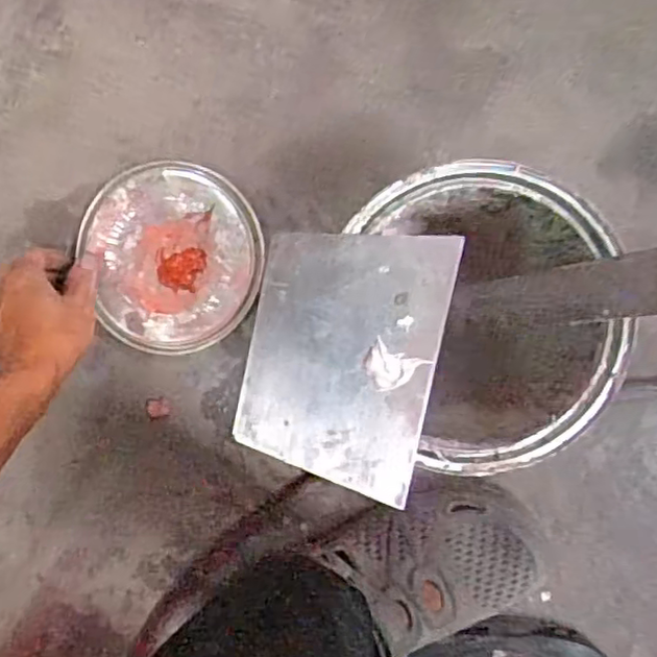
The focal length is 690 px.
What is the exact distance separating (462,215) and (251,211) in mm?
181

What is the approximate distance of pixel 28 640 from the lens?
22.94 inches

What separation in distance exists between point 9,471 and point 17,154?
0.910ft

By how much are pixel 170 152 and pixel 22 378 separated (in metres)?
0.237

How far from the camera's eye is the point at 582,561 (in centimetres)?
58.9

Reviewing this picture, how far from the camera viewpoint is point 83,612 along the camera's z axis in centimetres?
58.2

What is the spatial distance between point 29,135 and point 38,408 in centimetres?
25.8

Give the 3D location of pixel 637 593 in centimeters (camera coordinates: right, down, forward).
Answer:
(25.7, 22.2, 58.0)

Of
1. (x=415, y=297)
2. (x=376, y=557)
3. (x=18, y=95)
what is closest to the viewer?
(x=415, y=297)

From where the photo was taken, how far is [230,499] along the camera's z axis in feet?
1.901

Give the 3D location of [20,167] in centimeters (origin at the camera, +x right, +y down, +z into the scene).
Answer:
(-26.4, -13.7, 58.1)

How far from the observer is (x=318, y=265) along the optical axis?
374 millimetres

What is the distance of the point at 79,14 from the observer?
1.895 feet

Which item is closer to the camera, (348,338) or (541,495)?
(348,338)

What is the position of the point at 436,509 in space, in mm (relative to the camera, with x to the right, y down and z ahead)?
(85, 144, 543)

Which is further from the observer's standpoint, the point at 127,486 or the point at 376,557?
the point at 127,486

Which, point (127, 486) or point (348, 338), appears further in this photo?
point (127, 486)

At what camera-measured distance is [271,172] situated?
1.871 feet

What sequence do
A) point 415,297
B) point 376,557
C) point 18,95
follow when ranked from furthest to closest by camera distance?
point 18,95 > point 376,557 > point 415,297

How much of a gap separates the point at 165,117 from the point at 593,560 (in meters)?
0.519

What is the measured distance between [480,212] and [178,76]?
0.284 metres

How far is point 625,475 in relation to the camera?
0.574 metres

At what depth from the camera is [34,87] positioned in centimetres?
57.9
